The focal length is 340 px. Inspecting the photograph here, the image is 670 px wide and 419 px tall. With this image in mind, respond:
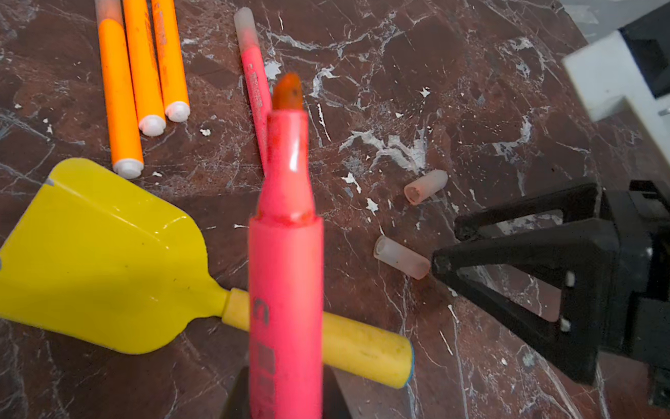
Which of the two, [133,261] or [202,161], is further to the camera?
[202,161]

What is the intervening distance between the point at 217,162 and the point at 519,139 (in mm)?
317

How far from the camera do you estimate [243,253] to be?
0.199 meters

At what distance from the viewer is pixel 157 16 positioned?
21.2cm

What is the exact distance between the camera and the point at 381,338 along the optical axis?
18.8 cm

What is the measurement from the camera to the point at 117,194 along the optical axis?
15.7 centimetres

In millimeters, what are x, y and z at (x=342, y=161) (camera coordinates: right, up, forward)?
(4, 34, 260)

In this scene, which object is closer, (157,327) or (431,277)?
(157,327)

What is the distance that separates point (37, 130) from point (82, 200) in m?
0.057

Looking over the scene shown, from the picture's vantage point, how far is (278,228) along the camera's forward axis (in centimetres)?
6.1

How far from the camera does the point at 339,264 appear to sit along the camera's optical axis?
0.229 metres

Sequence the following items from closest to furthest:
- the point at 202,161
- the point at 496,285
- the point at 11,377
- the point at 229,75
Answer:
the point at 11,377 → the point at 202,161 → the point at 229,75 → the point at 496,285

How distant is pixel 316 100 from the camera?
0.884 ft

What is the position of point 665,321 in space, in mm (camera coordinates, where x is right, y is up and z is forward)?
(124, -39, 152)

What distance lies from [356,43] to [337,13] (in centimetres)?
3.5

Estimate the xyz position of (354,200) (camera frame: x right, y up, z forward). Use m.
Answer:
(0.012, 0.006, 0.253)

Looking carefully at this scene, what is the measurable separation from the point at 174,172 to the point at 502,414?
0.256 meters

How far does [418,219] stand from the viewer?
27.6 centimetres

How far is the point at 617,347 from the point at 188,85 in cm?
25.8

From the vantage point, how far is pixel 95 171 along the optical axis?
0.497ft

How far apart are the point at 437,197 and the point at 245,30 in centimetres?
19.4

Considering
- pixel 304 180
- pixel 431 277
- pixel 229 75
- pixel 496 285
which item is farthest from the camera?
pixel 496 285

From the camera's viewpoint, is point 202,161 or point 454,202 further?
point 454,202
